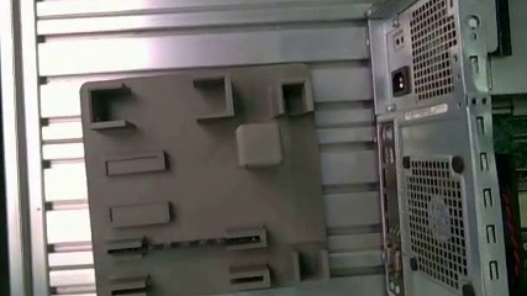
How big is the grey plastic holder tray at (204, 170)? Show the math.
Real size ≈ 21.6 cm
Edge pixels: (89, 193), (320, 172)
Apparent size = √((320 − 89)² + (193 − 172)²) = 232 px
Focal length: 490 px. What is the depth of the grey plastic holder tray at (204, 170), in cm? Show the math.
Depth = focal length × real size ÷ apparent size = 490 × 21.6 ÷ 232 = 45.6 cm
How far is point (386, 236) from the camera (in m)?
0.447
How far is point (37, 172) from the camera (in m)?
0.460
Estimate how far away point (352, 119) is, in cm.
46.8
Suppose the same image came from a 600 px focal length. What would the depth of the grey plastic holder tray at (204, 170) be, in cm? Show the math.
Depth = focal length × real size ÷ apparent size = 600 × 21.6 ÷ 232 = 55.9 cm
